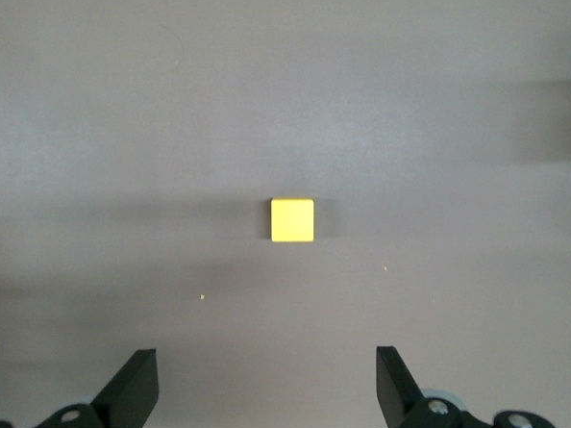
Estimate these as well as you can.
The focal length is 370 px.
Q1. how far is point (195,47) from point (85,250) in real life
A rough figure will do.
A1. Approximately 30 centimetres.

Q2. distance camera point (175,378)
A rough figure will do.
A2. Approximately 51 centimetres.

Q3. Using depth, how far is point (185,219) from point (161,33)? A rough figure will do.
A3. Approximately 23 centimetres.

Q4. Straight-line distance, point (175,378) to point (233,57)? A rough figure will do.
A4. Approximately 43 centimetres.

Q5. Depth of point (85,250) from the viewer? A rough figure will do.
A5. Approximately 49 centimetres.

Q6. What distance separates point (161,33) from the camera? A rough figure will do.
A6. Approximately 46 centimetres.

